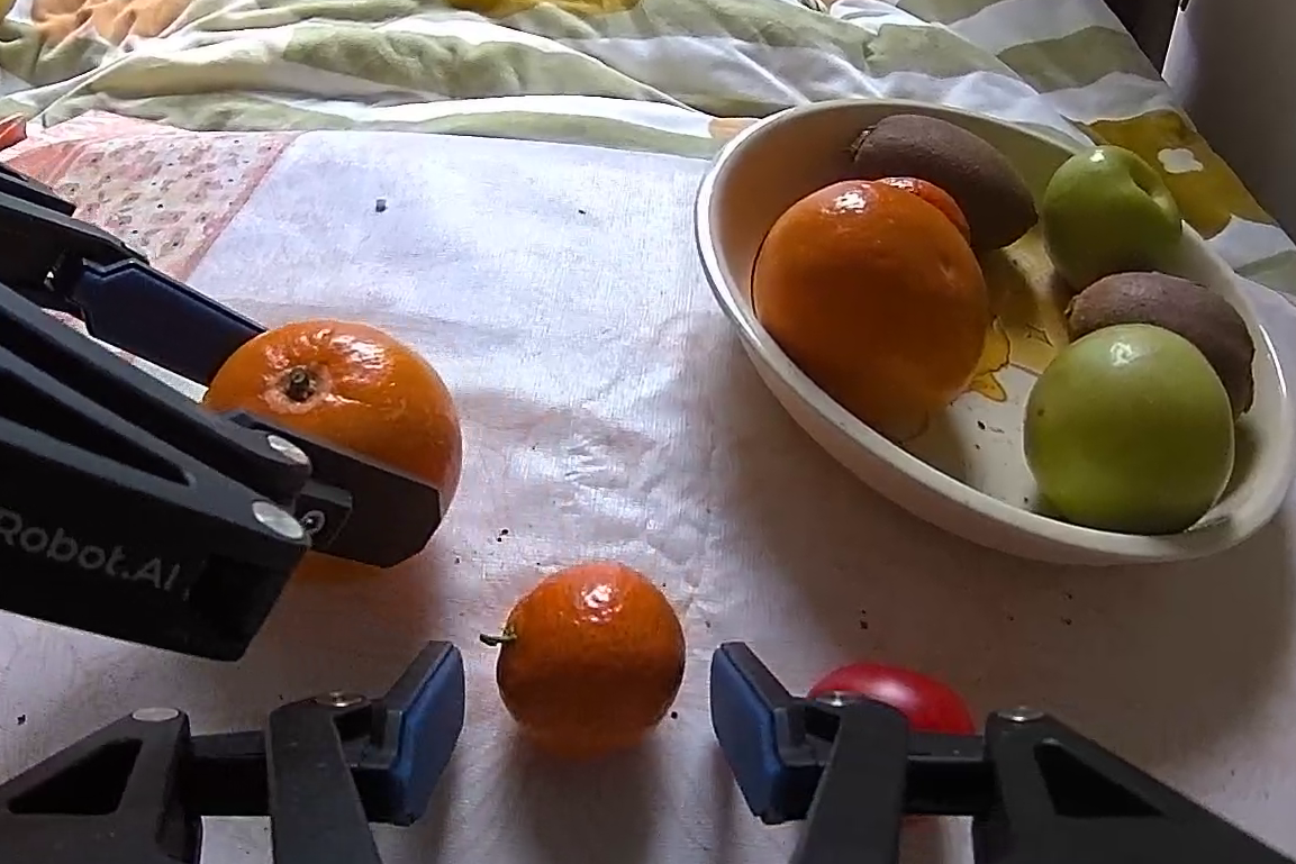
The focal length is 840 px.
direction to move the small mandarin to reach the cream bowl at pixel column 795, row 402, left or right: right
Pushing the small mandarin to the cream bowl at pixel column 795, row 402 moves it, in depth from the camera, farther
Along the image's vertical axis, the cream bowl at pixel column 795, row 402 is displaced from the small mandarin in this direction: up.
